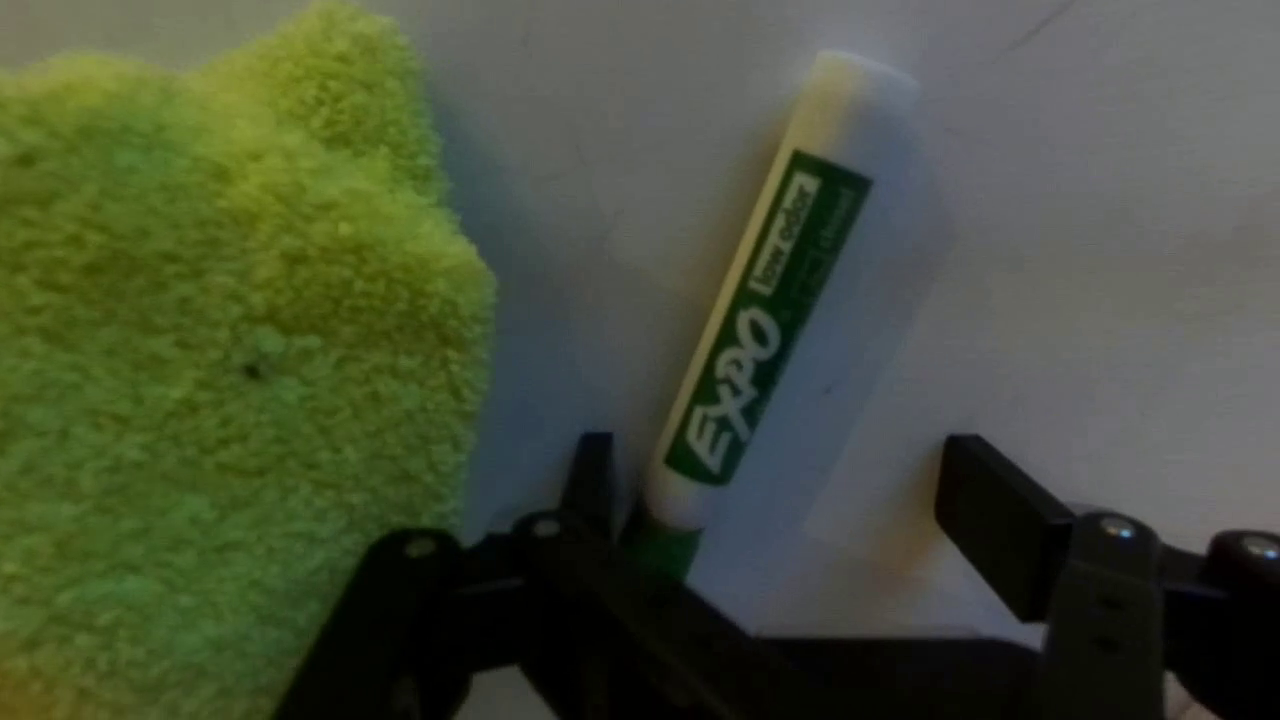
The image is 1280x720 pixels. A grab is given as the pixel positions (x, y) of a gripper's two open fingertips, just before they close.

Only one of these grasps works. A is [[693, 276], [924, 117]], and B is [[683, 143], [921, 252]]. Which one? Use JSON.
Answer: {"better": "B", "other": "slips"}

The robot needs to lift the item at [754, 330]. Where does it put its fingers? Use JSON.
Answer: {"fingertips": [[656, 290], [834, 360]]}

